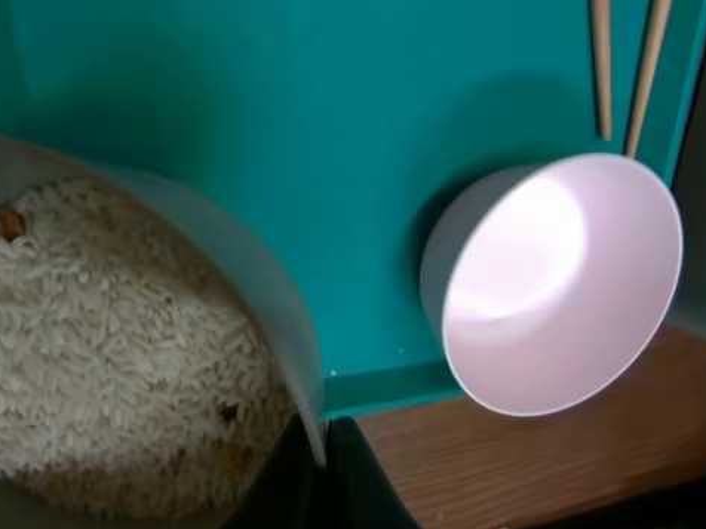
Input: Distance of point (146, 86) from the lens?
A: 17.6 cm
B: 5.4 cm
C: 9.7 cm
Output: A
Input: i need the depth for point (700, 421)
A: 16.3 cm
B: 35.7 cm
Output: B
Input: Please report the distance between the lens and point (374, 325).
A: 43.6 cm
B: 78.5 cm
C: 24.2 cm
Output: C
Input: Distance of point (312, 218) from the lens?
A: 21.4 cm
B: 44.3 cm
Output: A
